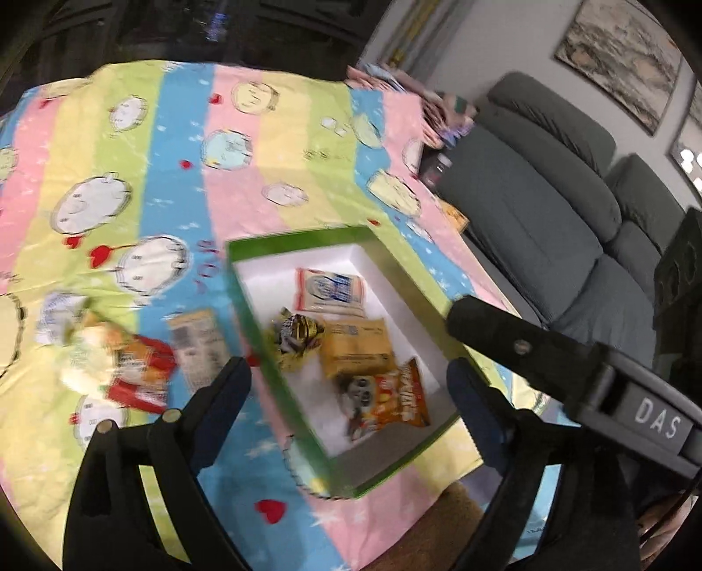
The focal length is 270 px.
Prompt: Please give distance of the yellow packet near (358, 347) from the point at (343, 478). Round it.
Response: 15 centimeters

Prompt: Distance of the spot near (200, 343) relative to the white-blue packet near (330, 290)? Round it.
Response: 17 centimeters

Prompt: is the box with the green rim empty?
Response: no, there are a few wrapped packets in it.

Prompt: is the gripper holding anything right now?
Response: no, its fingers are open with nothing between them.

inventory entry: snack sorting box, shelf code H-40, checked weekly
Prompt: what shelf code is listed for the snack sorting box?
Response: the shelf code is H-40.

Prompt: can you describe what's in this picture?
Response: a black gripper reaches over a table with a colorful striped cartoon cloth, where small snack packets lie both loose and inside an open green-rimmed box, with a sofa in the background.

Prompt: So how far away from us is the red-orange packet near (136, 374) in this picture? Round it.
Response: 18 centimeters

